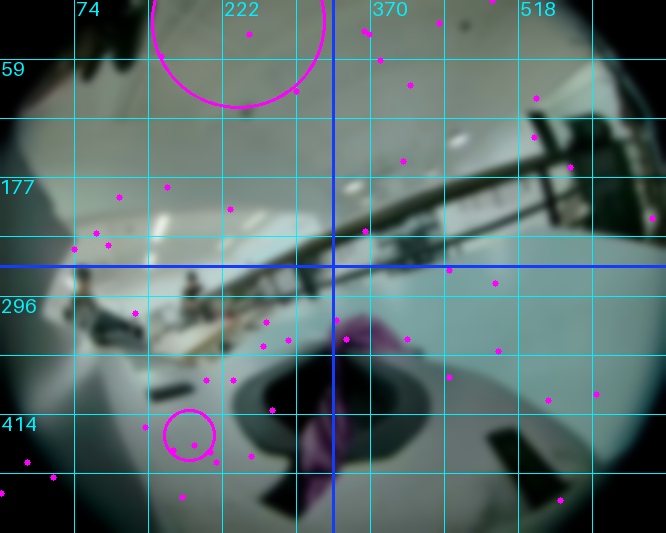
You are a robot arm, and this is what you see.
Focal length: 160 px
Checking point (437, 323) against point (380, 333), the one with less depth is point (380, 333).
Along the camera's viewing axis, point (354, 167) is 164.5 in out.
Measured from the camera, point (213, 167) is 72.6 in away.
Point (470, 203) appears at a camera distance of 165.4 in.
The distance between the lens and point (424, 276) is 18.8 in.
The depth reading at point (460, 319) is 9.0 in.
